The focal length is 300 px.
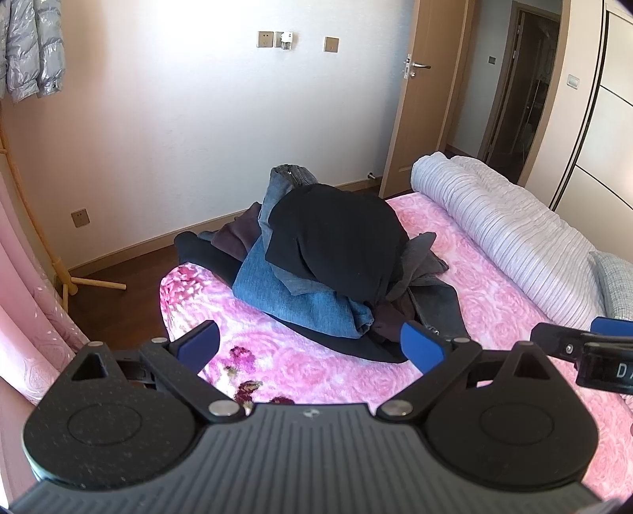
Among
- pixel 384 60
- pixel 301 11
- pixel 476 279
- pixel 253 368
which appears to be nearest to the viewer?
pixel 253 368

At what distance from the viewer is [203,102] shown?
115.1 centimetres

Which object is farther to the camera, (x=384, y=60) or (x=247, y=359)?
(x=384, y=60)

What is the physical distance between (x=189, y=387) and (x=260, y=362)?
18.85 inches

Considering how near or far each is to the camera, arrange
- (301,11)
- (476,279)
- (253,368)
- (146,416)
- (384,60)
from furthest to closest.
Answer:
(384,60) → (301,11) → (476,279) → (253,368) → (146,416)

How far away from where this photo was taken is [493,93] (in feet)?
6.493

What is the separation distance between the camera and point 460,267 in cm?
76.8

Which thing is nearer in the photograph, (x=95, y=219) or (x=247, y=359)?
(x=247, y=359)

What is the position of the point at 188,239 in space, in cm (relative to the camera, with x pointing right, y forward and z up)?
(-32.4, 71.4, 5.5)

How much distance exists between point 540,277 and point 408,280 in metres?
0.458

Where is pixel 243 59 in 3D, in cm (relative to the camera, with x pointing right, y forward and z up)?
(-32.5, 110.9, 93.5)

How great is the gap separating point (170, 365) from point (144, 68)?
134.8 centimetres

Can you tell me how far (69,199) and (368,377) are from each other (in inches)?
57.86

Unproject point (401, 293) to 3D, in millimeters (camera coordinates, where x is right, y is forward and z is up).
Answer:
(169, 549, -64)

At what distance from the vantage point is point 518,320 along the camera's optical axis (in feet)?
2.105

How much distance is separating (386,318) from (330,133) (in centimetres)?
142.1

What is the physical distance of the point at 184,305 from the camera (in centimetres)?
59.2

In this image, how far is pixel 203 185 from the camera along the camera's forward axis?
1.441 meters

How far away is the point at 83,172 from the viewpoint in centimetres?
100.5

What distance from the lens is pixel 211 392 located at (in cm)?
6.6

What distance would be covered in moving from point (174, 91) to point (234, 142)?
0.429 metres

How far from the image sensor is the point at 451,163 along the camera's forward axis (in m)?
0.950

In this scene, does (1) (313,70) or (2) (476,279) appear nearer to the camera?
(2) (476,279)
